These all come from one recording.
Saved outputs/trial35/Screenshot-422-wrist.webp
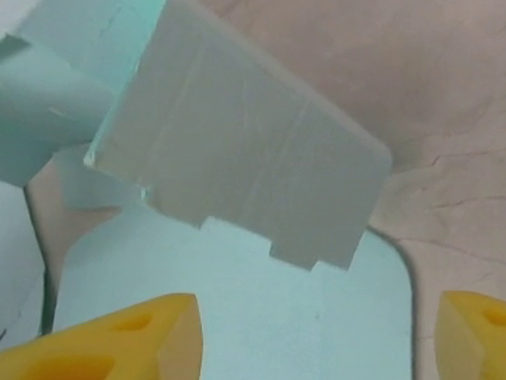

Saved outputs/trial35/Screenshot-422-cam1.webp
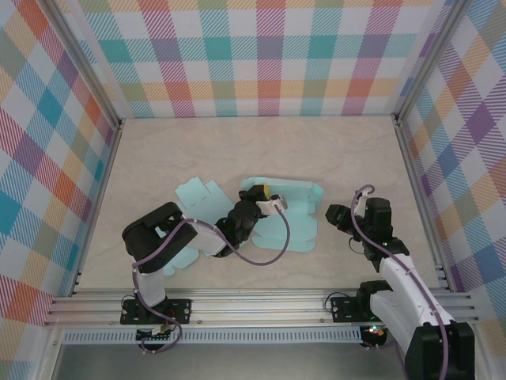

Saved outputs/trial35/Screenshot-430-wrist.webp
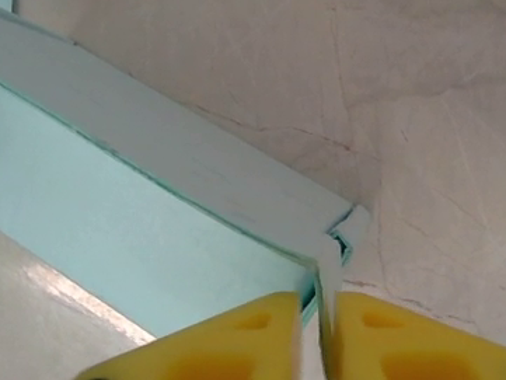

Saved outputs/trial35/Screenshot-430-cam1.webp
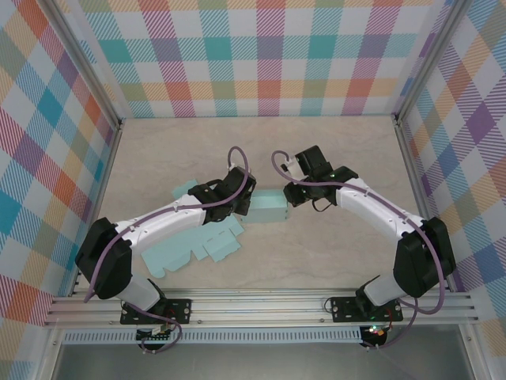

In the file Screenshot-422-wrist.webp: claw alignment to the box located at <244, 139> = Left: 18 mm, up: 5 mm
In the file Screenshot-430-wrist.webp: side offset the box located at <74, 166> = Left: 51 mm
